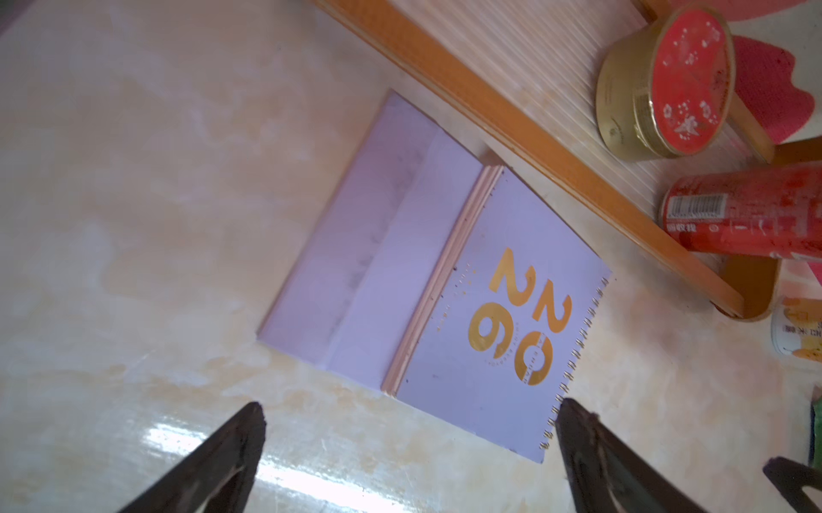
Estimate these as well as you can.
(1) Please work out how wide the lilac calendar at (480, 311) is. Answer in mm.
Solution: 149 mm
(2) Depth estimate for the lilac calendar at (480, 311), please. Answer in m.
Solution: 0.183 m
